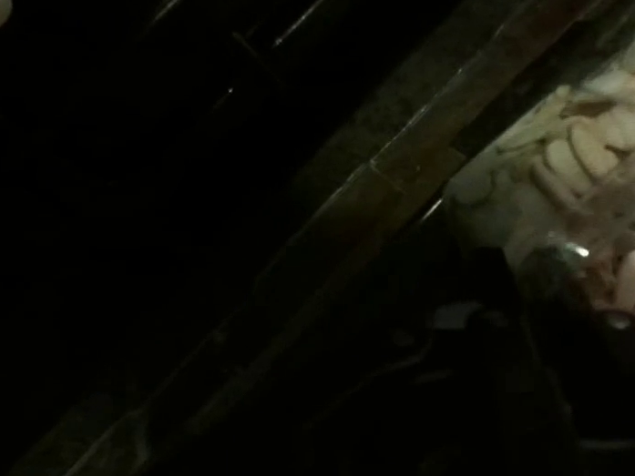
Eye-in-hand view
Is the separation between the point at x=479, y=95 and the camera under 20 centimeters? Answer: No.
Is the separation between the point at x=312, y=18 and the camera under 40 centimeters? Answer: Yes.
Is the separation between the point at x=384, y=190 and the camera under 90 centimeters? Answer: Yes.
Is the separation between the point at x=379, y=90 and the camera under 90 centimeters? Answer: Yes.
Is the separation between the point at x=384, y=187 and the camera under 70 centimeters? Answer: Yes.
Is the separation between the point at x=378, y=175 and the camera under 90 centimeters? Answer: Yes.
